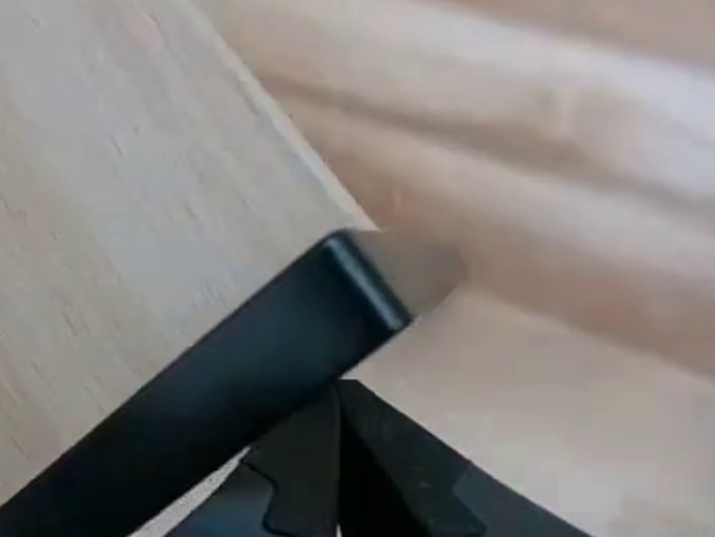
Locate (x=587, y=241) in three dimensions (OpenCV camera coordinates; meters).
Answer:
(0.075, -0.009, 0.235)

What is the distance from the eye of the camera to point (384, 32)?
0.798 ft

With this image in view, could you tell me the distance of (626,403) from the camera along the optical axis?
0.234m

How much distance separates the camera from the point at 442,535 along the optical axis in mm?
60

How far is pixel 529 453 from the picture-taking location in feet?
0.786

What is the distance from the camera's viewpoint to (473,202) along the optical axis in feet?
0.788

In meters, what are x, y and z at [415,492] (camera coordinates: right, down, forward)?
(0.006, 0.022, 0.068)

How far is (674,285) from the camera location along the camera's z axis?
0.756ft

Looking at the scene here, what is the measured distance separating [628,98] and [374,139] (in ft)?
0.273

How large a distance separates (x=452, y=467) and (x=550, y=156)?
180 millimetres

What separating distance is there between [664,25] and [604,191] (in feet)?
0.179

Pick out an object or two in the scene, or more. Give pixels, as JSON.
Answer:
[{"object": "black wire bar", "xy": [260, 372]}]

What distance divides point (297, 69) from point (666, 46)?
4.77 inches

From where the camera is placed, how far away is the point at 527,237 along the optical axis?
0.237m

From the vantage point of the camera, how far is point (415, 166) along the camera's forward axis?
0.797ft
